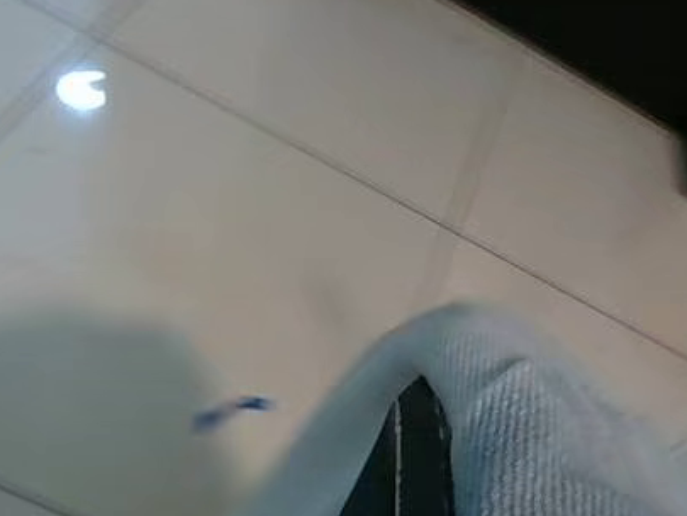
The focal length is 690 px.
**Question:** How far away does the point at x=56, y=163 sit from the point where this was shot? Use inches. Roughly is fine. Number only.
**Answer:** 38

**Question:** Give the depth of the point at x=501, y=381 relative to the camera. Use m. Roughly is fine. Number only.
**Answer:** 0.09

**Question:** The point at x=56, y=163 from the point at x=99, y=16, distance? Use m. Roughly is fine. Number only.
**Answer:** 0.28

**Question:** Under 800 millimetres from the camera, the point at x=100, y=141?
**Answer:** no

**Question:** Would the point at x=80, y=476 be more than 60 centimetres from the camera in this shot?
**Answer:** yes

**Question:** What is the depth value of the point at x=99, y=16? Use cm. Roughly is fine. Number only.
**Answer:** 110

